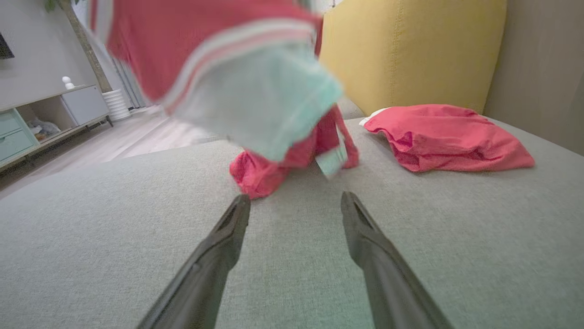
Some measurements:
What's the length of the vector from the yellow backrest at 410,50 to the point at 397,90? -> 9.4 centimeters
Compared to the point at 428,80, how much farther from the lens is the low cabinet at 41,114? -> 154.6 centimeters
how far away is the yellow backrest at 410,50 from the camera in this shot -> 53.8 centimeters
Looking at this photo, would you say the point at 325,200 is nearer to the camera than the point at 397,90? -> Yes
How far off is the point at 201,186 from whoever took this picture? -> 31.3 centimeters
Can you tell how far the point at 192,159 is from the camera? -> 40.0 centimeters
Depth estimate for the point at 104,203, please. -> 31.8 centimeters
